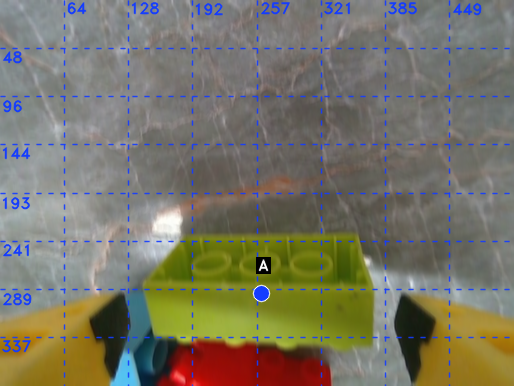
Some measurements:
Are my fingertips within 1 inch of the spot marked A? Yes
